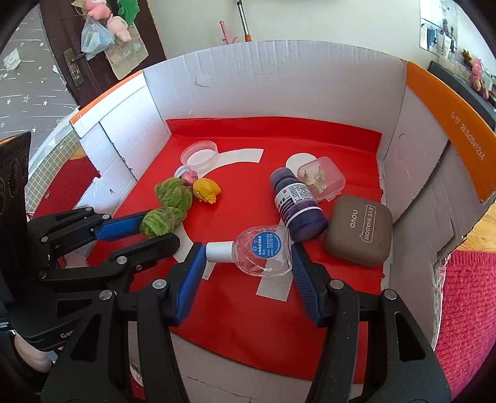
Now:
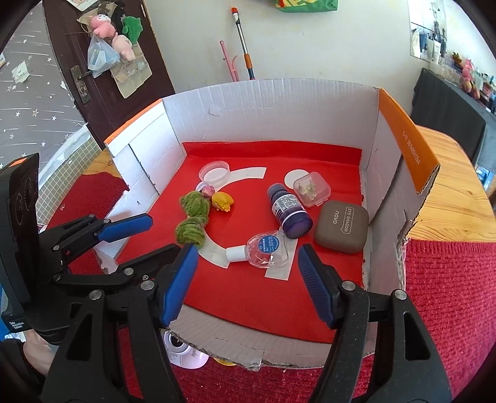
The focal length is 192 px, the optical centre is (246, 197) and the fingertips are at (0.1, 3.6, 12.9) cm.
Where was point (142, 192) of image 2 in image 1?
[116, 179]
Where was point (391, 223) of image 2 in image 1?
[427, 232]
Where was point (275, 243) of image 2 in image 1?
[276, 244]
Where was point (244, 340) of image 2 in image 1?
[226, 380]
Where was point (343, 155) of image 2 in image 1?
[359, 138]
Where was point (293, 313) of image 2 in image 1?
[292, 342]
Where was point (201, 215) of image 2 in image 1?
[179, 207]
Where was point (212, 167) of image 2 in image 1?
[197, 148]
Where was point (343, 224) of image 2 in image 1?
[362, 229]
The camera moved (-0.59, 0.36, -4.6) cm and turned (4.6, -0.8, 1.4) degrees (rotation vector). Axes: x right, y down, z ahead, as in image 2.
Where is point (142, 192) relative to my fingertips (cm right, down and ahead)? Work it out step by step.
Same point in image 1: (116, 179)
Lens distortion: too large to triangulate
Estimated depth ≈ 22.9 cm
Right of the camera ≈ -13.8 cm
Down from the camera ≈ -0.7 cm
Offset = (right, down, depth) − fingertips = (-13.8, -0.7, 22.9) − (0.1, 3.6, 12.9) = (-13.9, -4.3, 10.0) cm
Would the fingertips close on that exact spot? no
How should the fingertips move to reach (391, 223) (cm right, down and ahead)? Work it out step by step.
Same point in image 1: (427, 232)
Lens distortion: too large to triangulate
Estimated depth ≈ 11.4 cm
Right of the camera ≈ 11.1 cm
Down from the camera ≈ 1.9 cm
Offset = (right, down, depth) − fingertips = (11.1, 1.9, 11.4) − (0.1, 3.6, 12.9) = (11.0, -1.7, -1.5) cm
Would the fingertips close on that exact spot? no
